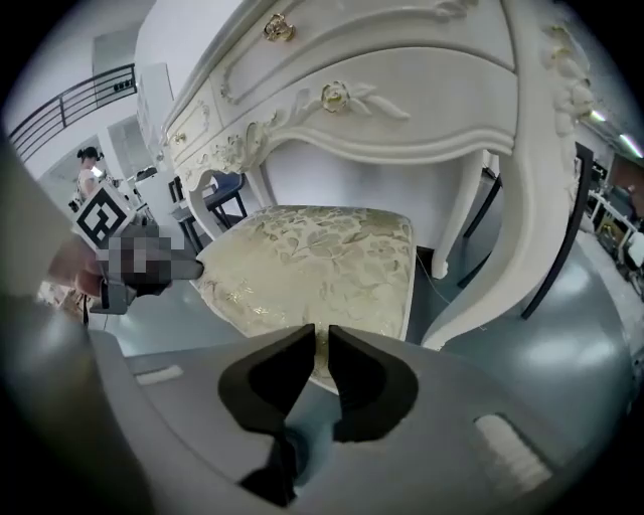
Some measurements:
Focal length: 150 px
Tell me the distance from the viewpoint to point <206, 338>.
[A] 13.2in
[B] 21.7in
[B] 21.7in
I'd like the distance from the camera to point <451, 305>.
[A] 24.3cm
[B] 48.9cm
[A] 24.3cm
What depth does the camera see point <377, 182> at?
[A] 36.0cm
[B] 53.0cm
[B] 53.0cm
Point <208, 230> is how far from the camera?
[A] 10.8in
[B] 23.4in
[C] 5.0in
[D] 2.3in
[B] 23.4in
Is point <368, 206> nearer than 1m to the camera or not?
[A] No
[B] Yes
[B] Yes
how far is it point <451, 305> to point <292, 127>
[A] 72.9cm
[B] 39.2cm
[B] 39.2cm
